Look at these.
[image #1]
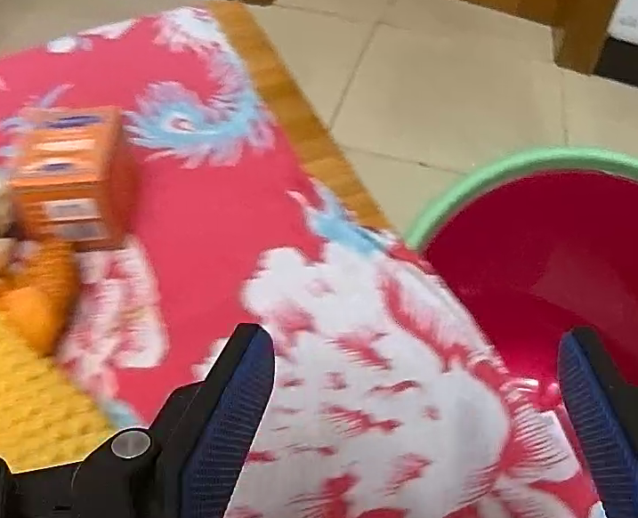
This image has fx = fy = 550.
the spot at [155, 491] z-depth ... 7.6 cm
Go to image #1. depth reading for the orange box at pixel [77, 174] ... 20.7 cm
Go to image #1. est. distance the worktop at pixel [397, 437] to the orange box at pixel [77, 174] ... 16.0 cm
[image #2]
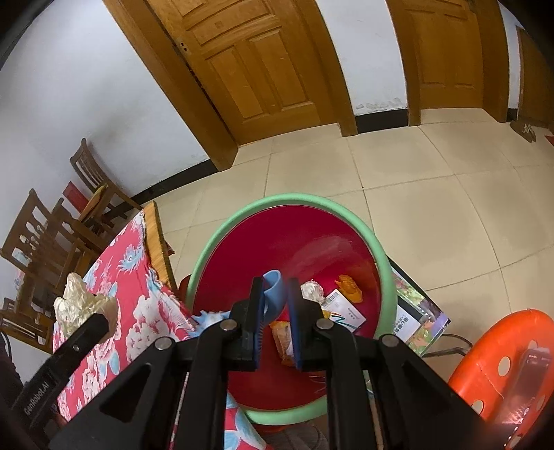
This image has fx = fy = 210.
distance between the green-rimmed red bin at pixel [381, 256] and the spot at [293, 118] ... 141.1 cm
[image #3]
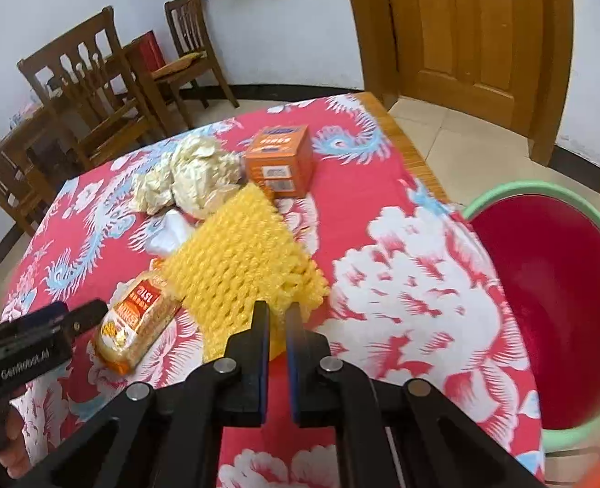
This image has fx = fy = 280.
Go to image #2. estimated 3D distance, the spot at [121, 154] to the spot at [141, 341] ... 175.6 cm
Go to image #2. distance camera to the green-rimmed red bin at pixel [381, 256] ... 16.5 cm
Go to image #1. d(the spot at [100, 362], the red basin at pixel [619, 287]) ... 34.5 cm
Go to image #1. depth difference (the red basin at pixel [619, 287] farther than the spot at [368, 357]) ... 14.9 cm
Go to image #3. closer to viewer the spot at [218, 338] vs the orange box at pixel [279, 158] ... The spot at [218, 338]
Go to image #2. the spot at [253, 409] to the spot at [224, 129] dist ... 160.8 cm
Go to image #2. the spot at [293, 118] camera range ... 133.1 cm
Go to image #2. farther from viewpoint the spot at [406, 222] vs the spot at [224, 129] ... The spot at [224, 129]
